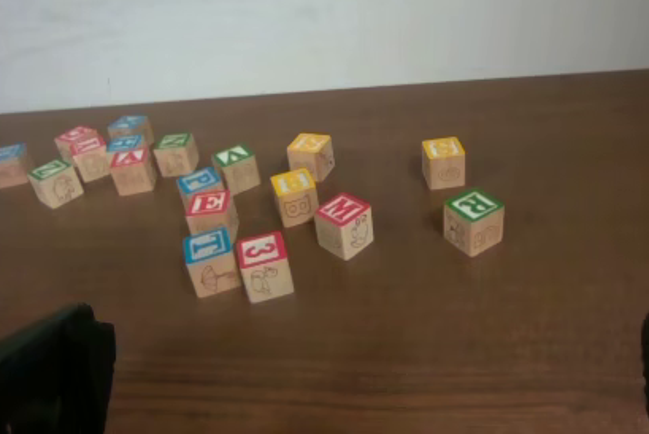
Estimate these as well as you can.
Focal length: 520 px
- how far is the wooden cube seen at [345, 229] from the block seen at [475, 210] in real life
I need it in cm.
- 8.9 cm
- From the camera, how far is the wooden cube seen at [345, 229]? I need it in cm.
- 35.1 cm
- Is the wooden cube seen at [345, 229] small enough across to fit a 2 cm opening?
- no
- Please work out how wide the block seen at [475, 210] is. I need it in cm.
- 4.0 cm
